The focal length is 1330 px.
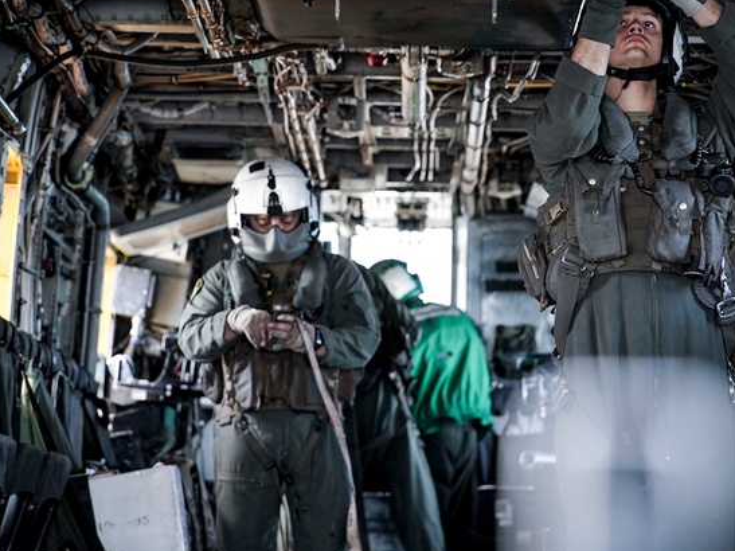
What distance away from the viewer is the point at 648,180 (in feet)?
14.1

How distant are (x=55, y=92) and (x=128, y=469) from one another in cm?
255

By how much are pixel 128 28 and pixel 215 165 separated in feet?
11.8

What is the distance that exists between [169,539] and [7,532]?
1.11 m

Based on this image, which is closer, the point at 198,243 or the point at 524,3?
the point at 524,3

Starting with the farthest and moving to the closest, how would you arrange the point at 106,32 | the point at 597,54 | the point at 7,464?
1. the point at 106,32
2. the point at 7,464
3. the point at 597,54

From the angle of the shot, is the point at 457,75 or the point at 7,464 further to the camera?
the point at 457,75

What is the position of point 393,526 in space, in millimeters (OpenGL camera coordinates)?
(157, -1559, -8357)

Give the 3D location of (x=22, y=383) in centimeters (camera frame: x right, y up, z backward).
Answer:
(-179, -56, -684)

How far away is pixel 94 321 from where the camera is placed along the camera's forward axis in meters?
10.1

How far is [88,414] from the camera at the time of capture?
8488mm

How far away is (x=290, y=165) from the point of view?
6.63 meters

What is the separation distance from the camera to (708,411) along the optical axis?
4166mm

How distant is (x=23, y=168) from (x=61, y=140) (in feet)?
2.53

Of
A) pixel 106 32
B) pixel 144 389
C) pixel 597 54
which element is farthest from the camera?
pixel 144 389

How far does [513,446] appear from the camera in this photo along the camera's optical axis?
31.0ft

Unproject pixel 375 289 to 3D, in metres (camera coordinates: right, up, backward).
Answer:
(0.05, -0.08, -7.65)

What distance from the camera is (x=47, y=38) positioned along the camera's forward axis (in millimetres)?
6952

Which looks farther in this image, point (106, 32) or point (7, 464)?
point (106, 32)

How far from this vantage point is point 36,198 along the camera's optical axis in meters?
8.08

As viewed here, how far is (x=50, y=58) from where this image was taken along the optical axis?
7280 mm

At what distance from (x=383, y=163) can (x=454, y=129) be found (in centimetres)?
130

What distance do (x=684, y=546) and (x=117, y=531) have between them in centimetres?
389
